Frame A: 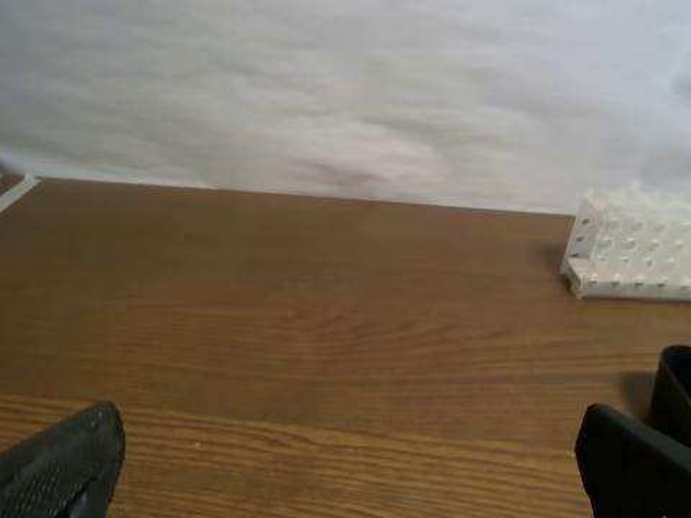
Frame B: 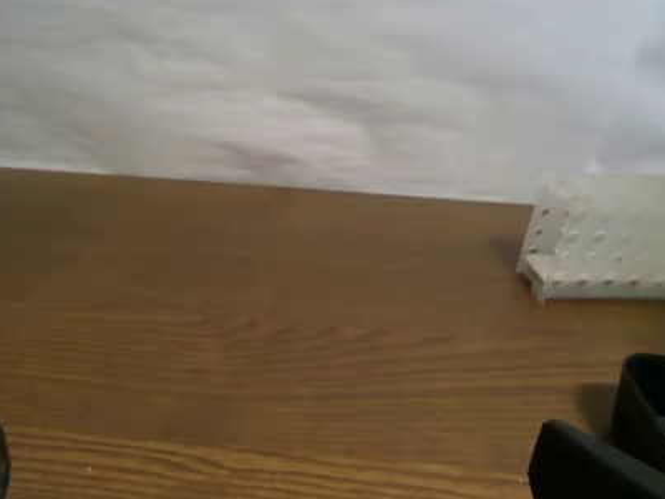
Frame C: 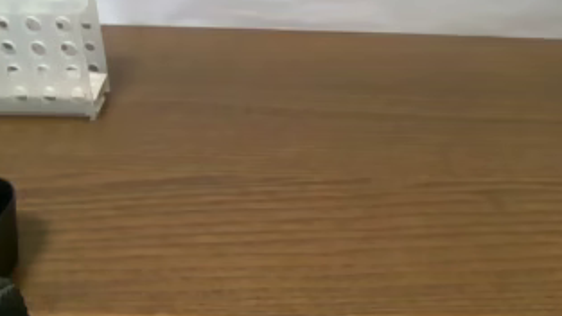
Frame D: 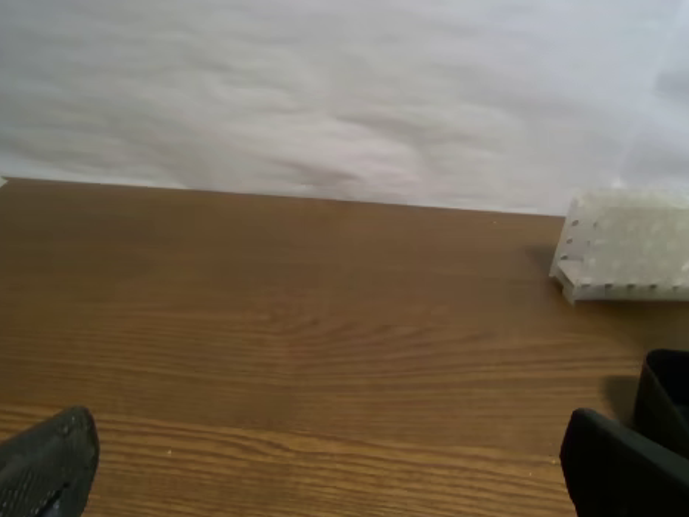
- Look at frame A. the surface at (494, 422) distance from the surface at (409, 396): 5.9 cm
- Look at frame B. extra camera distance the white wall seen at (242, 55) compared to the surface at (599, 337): 13.7 cm
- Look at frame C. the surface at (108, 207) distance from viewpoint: 38.1 cm
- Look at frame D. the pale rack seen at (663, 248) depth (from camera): 43.5 cm
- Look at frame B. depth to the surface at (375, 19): 55.6 cm
